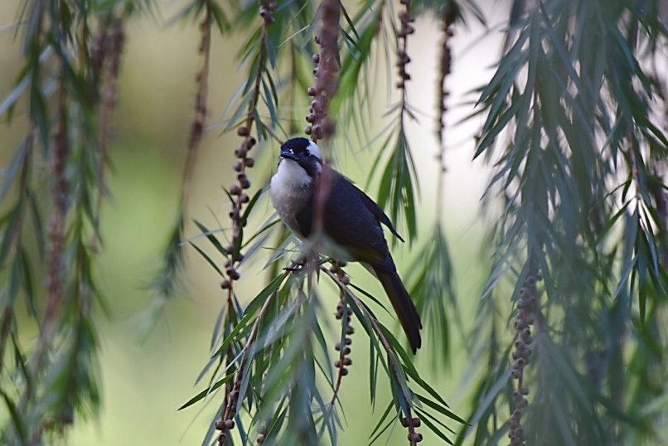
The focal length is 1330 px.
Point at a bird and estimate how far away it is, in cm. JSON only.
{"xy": [341, 222], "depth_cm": 107.2}
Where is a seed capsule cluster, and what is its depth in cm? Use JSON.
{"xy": [445, 65], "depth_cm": 96.0}
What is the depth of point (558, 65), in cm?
79.3
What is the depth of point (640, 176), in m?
0.819
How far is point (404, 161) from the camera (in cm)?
93.7
